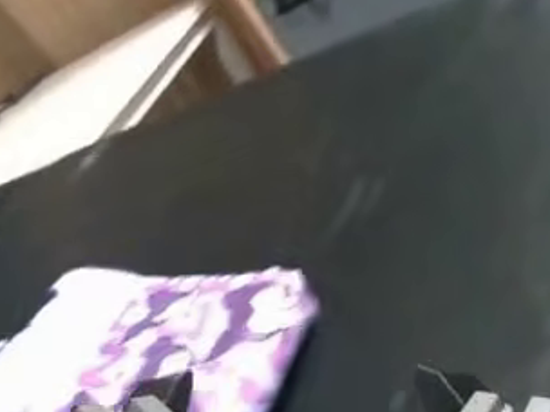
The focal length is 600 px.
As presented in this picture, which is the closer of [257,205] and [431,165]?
[431,165]

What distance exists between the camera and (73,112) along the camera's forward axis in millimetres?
1133

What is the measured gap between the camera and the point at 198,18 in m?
1.217

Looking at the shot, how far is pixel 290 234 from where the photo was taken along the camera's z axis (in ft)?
1.329

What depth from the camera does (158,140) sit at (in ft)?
2.282

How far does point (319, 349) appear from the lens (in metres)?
0.310

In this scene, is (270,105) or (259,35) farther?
(259,35)

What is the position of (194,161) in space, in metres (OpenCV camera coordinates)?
(-0.079, -0.043, 0.588)

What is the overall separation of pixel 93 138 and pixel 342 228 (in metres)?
0.668

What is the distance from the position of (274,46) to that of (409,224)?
0.941m

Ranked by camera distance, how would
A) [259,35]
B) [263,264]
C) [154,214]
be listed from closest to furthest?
[263,264]
[154,214]
[259,35]

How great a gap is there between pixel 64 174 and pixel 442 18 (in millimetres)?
537

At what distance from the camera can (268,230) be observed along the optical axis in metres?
0.422

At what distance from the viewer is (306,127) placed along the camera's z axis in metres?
0.506

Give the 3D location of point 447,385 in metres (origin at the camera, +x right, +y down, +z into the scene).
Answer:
(0.058, 0.061, 0.198)

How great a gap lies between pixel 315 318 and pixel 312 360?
2.8 centimetres

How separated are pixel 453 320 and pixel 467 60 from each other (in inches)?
9.35

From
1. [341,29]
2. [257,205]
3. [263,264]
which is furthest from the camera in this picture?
[341,29]

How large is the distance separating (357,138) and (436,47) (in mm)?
108

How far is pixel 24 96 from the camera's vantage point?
1624mm

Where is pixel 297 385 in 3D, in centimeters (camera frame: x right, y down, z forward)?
(1.1, 9.2, 29.9)

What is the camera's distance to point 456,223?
322 millimetres

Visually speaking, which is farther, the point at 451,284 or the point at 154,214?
the point at 154,214
